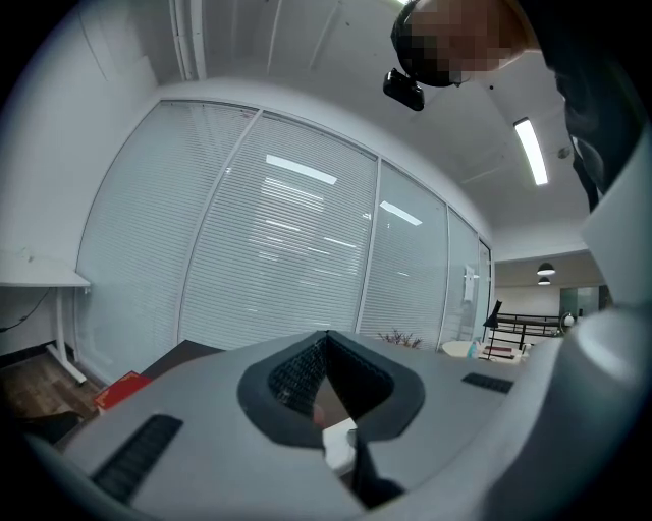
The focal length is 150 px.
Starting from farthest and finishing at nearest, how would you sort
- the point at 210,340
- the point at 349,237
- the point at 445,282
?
the point at 445,282 → the point at 349,237 → the point at 210,340

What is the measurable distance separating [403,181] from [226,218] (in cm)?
148.2

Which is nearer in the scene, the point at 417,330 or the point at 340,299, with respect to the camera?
the point at 340,299

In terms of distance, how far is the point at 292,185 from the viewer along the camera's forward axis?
2.973 feet

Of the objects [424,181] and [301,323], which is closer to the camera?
[301,323]

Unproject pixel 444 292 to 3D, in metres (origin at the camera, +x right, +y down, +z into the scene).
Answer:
(1.240, 0.365, 1.355)

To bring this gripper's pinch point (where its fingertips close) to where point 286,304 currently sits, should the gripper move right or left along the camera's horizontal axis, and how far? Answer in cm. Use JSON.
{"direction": "left", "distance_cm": 22.8}

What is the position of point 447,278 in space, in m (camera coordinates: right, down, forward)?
(1.307, 0.221, 1.394)

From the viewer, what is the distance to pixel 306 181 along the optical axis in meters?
0.940

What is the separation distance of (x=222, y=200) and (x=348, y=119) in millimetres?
1322

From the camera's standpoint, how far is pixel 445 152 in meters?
1.800

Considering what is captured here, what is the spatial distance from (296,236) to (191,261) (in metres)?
0.613

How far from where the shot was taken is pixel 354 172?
108.2 cm

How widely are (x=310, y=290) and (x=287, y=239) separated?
1.061ft

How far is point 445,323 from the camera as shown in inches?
52.83

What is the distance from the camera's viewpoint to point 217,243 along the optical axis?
73.1cm

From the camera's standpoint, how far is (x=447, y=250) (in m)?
1.439

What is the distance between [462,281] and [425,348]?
3.248 feet

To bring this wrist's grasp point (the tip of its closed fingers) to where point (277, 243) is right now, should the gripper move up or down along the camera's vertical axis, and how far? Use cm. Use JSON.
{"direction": "up", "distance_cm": 13.3}

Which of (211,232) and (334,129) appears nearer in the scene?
(211,232)

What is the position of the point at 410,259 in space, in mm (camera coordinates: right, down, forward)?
(700, 18, 1189)

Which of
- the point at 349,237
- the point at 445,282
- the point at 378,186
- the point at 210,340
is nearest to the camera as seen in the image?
the point at 210,340

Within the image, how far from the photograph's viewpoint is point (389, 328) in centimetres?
105.4

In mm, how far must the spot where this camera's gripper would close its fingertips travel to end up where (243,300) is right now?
802

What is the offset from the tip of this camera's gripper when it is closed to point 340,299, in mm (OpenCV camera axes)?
(84, 210, 831)

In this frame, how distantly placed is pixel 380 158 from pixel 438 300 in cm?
146.9

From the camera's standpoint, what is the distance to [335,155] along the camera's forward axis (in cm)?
104.5
